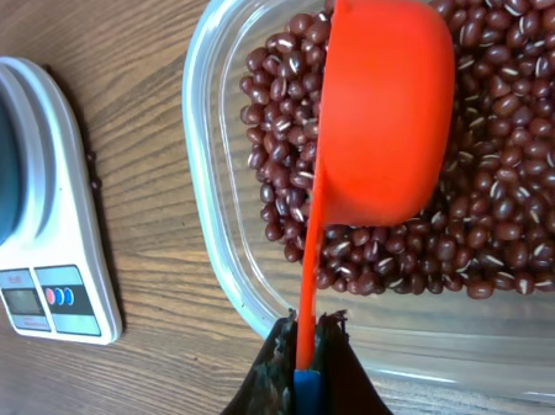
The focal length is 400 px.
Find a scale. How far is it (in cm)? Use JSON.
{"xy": [47, 265], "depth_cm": 29.6}
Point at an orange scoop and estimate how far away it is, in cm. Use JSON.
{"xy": [390, 60], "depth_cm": 8.7}
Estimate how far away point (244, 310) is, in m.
0.12
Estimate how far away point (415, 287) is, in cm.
12.4
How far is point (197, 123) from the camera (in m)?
0.13
